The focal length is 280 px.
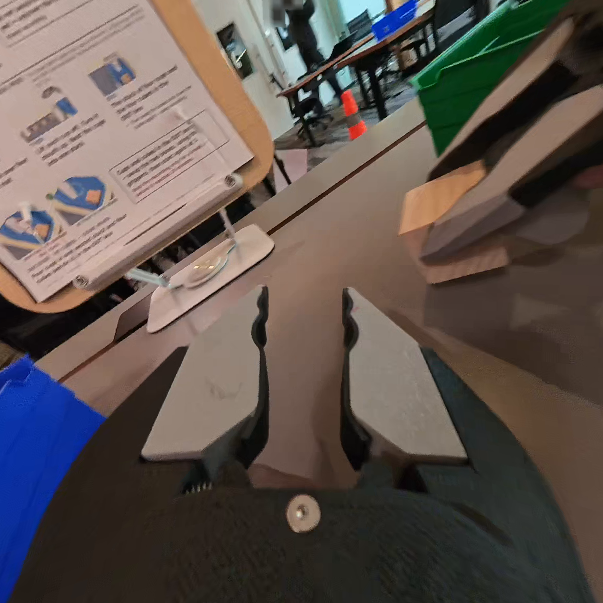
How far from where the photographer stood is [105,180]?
31.3 centimetres

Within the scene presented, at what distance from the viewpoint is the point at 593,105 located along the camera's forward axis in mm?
104

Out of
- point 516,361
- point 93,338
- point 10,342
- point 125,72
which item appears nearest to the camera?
point 516,361

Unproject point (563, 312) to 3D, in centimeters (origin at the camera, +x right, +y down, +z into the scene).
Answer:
(15.4, 0.7, 16.4)

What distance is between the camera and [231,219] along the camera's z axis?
1901 mm

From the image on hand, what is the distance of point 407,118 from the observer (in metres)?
0.571

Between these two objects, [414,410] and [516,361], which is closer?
[414,410]

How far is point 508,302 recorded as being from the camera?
0.185 m

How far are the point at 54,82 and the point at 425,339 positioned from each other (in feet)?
1.374

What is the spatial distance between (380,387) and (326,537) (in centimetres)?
4.0

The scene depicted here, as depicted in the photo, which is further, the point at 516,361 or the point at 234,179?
the point at 234,179

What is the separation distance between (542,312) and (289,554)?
197mm

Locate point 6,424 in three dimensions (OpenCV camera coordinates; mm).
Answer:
(-204, 86, 197)

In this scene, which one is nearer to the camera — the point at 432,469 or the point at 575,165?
the point at 432,469

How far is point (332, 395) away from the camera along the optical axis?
0.645 feet

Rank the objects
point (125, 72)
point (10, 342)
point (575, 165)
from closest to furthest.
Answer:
point (575, 165)
point (125, 72)
point (10, 342)

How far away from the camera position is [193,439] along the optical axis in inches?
2.55

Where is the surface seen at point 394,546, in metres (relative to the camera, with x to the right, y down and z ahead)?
(0.015, 0.040, 0.044)

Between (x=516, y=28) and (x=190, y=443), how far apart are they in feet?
1.827

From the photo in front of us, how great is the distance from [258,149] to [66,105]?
19.1 centimetres

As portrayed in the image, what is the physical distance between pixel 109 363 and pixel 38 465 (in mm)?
227

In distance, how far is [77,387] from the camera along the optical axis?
0.398m

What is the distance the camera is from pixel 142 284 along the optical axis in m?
3.113
